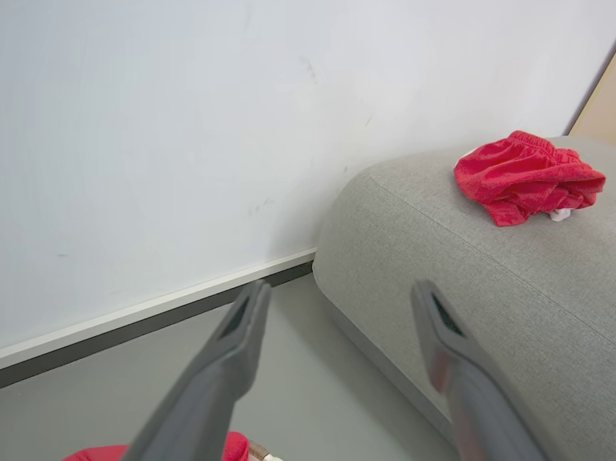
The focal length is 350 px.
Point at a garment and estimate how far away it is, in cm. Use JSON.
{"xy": [525, 178], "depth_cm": 40.3}
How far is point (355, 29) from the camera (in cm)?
51.9
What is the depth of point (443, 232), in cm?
44.5
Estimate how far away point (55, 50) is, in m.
0.316
